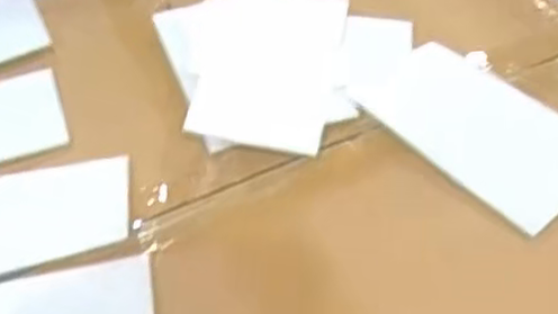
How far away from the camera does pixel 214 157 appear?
48.9 centimetres

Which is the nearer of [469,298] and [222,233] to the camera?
[469,298]

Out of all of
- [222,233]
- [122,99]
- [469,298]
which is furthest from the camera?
[122,99]

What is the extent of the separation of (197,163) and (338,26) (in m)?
0.14

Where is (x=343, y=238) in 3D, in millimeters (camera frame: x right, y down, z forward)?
(34, 43, 422)

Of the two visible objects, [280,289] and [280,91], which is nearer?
[280,289]

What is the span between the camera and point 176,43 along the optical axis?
1.789ft

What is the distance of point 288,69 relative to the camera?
506 mm

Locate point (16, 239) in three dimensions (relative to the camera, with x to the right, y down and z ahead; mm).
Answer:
(-150, 47, 457)

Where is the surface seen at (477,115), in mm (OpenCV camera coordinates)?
(118, -25, 474)

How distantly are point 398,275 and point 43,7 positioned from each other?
363 millimetres

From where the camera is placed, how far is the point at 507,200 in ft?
1.40

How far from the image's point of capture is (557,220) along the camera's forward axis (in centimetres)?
41.7

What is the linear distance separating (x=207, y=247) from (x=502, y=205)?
159mm

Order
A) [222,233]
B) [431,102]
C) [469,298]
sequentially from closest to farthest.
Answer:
[469,298] → [222,233] → [431,102]

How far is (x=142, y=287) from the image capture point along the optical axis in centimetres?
41.9

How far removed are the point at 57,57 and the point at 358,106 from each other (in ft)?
0.75

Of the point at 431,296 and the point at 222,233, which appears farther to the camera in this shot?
the point at 222,233

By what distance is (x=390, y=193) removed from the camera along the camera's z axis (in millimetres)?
438

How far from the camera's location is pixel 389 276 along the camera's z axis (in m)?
0.40

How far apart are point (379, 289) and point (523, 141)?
0.13 m

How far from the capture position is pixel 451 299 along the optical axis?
39.3 cm

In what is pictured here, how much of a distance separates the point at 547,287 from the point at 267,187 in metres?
0.16
